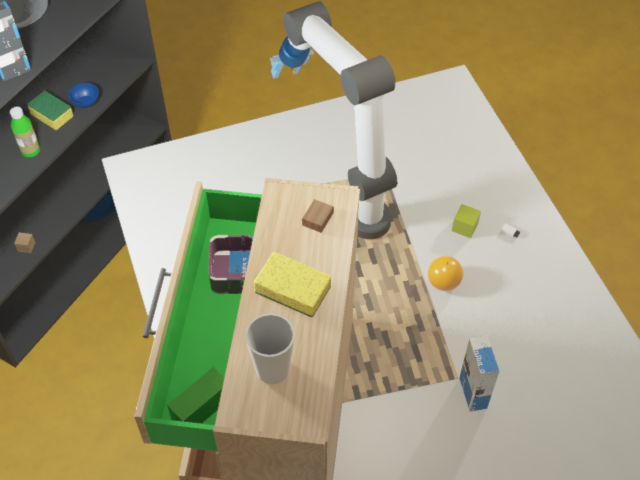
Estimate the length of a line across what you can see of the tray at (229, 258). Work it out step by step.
Actual span ≈ 11.3 cm
Edges: (228, 293), (231, 235)
Span in the image = sqrt((231 - 228)^2 + (293 - 235)^2) = 58 px
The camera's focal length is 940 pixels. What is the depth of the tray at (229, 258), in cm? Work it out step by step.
Distance from the camera = focal length * actual span / span in the image = 940 * 11.3 / 58 = 183.1 cm
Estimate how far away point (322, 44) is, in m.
2.08
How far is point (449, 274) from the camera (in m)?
2.14
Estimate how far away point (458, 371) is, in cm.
207.4
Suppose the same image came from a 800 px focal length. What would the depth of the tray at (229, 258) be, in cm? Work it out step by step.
Distance from the camera = focal length * actual span / span in the image = 800 * 11.3 / 58 = 155.9 cm
